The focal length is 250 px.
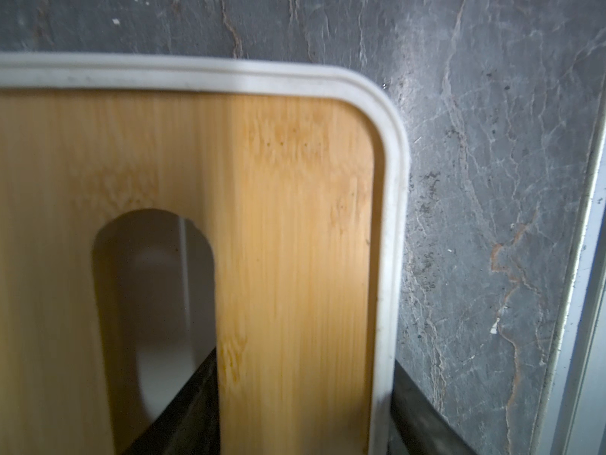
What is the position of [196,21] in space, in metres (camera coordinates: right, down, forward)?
(-0.043, -0.078, 0.099)

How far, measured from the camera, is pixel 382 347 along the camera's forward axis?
62mm

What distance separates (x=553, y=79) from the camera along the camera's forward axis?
11.3 cm

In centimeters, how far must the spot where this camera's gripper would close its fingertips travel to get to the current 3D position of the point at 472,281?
9.5

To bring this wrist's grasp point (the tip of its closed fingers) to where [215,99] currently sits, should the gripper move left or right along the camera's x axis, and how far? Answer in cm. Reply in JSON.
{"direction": "left", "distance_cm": 1.8}

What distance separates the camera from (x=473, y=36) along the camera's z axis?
0.350 ft

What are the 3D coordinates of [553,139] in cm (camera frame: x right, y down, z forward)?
(11.6, -3.8, 11.8)

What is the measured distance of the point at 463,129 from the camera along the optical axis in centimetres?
11.4

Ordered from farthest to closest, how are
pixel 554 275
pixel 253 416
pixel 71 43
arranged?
1. pixel 554 275
2. pixel 71 43
3. pixel 253 416

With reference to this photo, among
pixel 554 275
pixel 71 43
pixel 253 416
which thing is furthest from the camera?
pixel 554 275

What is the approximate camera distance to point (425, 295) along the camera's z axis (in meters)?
0.129

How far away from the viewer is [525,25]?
0.107 m

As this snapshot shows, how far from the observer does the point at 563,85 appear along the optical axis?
114 millimetres

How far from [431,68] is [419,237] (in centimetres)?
7.0

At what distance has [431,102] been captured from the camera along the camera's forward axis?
111 mm

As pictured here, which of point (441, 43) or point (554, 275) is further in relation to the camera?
point (554, 275)

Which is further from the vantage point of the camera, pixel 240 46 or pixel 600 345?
pixel 600 345

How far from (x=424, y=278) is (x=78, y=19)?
0.183 m

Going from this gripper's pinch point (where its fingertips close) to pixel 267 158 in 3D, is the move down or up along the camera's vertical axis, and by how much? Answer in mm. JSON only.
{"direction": "up", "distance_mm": 62}

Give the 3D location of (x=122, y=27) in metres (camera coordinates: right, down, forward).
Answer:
(-0.072, -0.075, 0.098)

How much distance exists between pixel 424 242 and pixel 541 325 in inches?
3.15

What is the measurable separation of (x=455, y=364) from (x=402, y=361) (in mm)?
29

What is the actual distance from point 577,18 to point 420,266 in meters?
0.120

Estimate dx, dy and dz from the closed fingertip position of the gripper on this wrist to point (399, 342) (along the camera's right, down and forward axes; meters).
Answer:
(0.051, 0.008, 0.037)

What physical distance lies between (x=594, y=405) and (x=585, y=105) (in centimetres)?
15.3

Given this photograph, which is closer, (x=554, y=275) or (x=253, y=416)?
(x=253, y=416)

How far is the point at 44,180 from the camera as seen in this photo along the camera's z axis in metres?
0.055
